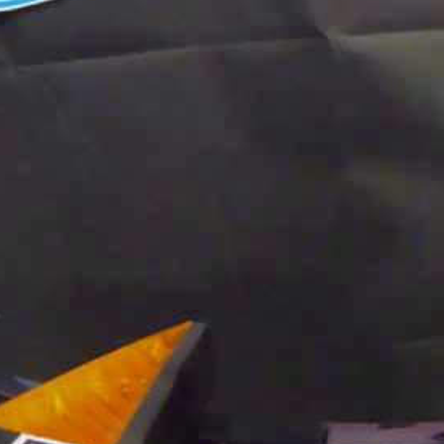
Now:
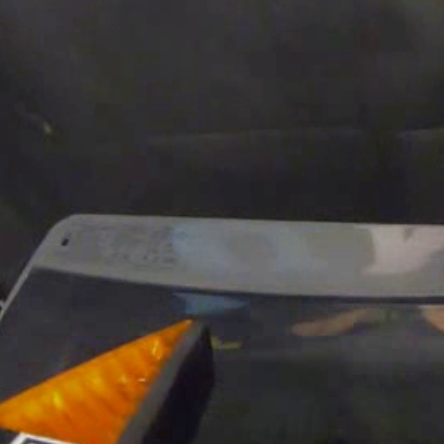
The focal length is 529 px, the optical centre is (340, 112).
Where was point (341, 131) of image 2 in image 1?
[324, 343]
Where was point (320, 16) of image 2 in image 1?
[295, 223]
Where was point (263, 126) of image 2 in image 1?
[234, 337]
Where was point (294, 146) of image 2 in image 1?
[270, 357]
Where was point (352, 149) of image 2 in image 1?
[338, 361]
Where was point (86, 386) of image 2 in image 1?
on the gripper
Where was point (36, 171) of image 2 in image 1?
out of view
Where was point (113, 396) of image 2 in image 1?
on the gripper
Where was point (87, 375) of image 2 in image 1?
on the gripper
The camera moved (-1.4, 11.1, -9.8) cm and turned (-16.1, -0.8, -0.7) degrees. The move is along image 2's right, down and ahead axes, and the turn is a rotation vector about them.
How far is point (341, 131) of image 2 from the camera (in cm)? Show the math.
Same point in image 1: (324, 343)
Lens distortion: too large to triangulate
Estimated depth ≈ 72.6 cm
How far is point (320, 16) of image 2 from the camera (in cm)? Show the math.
Same point in image 1: (295, 223)
Lens distortion: too large to triangulate
Estimated depth ≈ 63.4 cm
